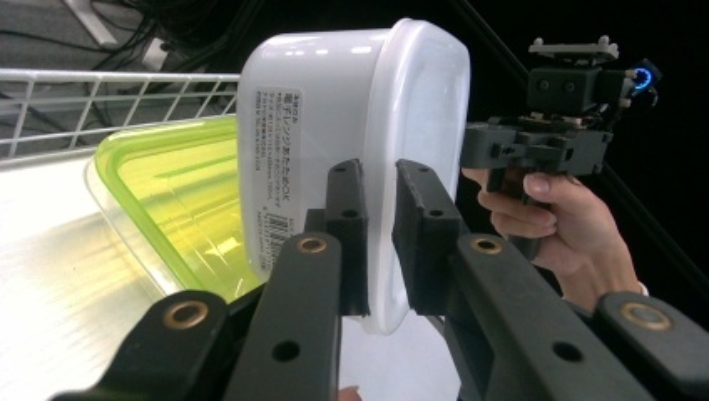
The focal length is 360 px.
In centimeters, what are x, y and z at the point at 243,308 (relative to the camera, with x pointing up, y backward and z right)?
(-2.1, -7.2, -2.2)

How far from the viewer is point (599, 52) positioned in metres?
0.234

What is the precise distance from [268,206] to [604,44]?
234 millimetres

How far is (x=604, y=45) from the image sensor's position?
23.0cm

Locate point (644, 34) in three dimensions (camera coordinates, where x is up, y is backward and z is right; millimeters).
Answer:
(416, -897, 722)

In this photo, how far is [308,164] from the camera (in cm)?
14.5

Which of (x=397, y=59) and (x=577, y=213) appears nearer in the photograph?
(x=397, y=59)

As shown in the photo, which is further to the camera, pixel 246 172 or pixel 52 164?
pixel 52 164

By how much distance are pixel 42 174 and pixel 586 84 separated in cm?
31.4

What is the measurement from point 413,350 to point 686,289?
101.8 centimetres

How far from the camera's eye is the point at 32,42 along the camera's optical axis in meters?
1.209

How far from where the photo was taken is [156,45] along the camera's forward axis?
146.7 centimetres

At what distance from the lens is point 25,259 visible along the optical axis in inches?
5.96

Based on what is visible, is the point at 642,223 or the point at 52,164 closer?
the point at 52,164

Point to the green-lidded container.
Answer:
(171, 204)

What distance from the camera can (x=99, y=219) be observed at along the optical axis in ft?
0.594

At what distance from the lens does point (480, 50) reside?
107.4 cm

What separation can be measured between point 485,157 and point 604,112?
4.54 inches
